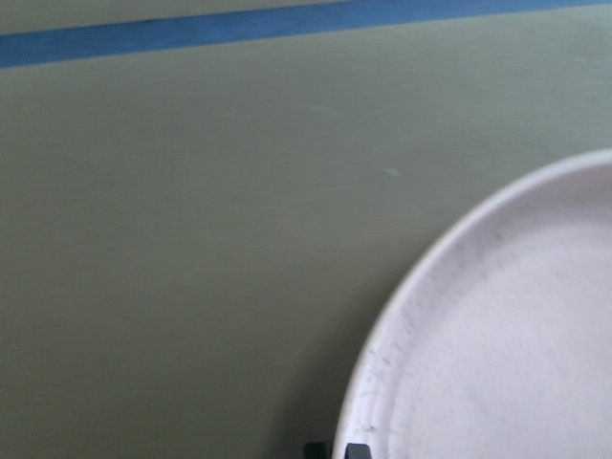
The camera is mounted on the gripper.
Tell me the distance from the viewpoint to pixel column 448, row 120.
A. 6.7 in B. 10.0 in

A

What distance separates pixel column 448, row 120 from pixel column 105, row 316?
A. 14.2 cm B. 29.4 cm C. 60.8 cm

A

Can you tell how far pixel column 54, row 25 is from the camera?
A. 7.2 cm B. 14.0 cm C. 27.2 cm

B

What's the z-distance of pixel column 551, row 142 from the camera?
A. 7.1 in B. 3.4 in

A

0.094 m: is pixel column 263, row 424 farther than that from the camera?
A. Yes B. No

A

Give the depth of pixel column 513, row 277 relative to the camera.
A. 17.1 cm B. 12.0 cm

A

